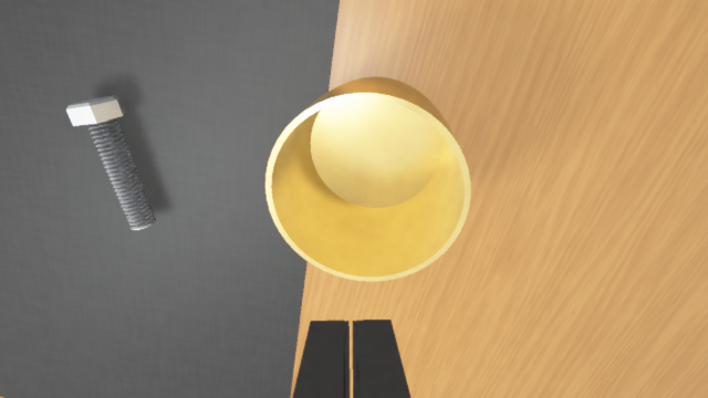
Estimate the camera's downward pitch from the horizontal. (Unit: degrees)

65

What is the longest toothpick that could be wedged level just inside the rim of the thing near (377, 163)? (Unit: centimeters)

10.1

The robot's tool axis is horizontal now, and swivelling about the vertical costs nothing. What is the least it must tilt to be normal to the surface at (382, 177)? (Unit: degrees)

90

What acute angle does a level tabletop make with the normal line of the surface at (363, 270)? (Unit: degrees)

1

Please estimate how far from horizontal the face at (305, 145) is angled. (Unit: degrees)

84

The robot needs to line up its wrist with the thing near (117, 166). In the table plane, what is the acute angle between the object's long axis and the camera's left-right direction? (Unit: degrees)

82

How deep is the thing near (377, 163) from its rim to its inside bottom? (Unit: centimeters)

8.4

